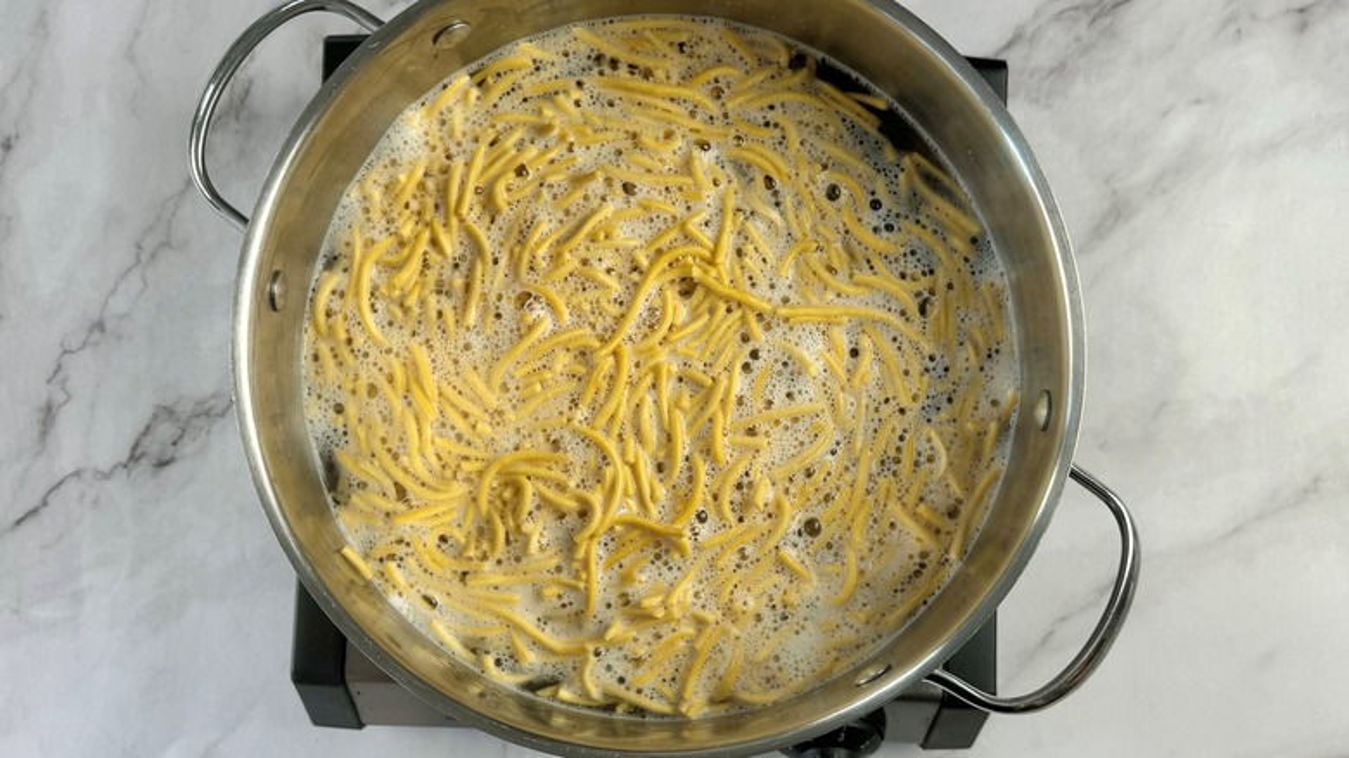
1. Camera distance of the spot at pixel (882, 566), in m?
about 0.651 meters
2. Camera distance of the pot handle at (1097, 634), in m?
about 0.625 meters
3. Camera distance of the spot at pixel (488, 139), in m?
about 0.658 meters
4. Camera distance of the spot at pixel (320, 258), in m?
about 0.657 meters
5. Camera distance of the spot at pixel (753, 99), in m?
about 0.662 meters
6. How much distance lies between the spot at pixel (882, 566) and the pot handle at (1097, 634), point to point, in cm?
about 7.6 centimeters
